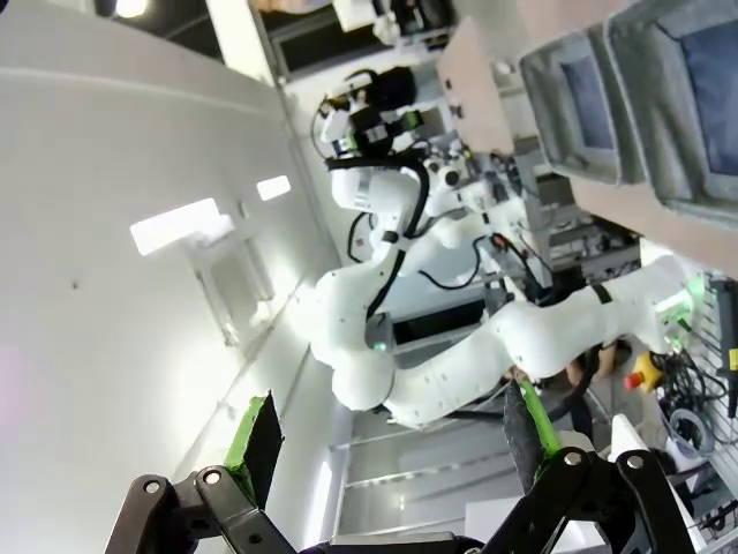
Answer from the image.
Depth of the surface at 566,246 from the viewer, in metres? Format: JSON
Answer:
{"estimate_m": 2.07}
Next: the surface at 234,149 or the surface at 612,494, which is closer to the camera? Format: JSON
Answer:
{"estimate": "surface at 612,494"}
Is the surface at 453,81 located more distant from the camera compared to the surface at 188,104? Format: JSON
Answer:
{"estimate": false}
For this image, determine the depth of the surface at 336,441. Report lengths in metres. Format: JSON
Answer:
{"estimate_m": 3.85}
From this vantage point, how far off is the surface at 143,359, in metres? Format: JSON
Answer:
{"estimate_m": 1.83}
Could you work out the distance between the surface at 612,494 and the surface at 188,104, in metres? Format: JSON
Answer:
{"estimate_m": 3.48}
